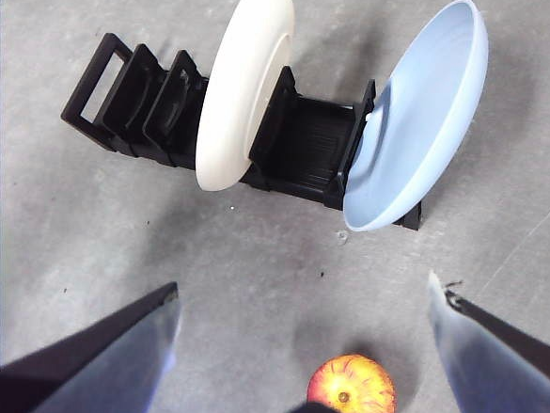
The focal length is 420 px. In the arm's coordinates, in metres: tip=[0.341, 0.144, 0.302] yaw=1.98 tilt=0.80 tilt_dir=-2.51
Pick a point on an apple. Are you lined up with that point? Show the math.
Apple: pixel (351, 383)
Going straight down, the gripper lands at: (365, 356)
Error right in the image: about -0.011 m
Error up in the image: about -0.020 m
Image right, in the arm's axes = (cos(yaw), sin(yaw)) = (cos(1.98), sin(1.98)) = (-0.398, 0.917)
Image up, in the arm's axes = (-sin(yaw), cos(yaw)) = (-0.917, -0.398)
Move = error right * image right + error up * image up = -0.011 * (-0.398, 0.917) + (-0.020) * (-0.917, -0.398) = (0.023, -0.002) m
New position = tip + move = (0.341, 0.144) + (0.023, -0.002) = (0.364, 0.142) m
Distance to move = sqrt(0.023^2 + (-0.002)^2) = 0.023 m
Lined up (within 0.02 m)? 0.023 >= 0.02, so no
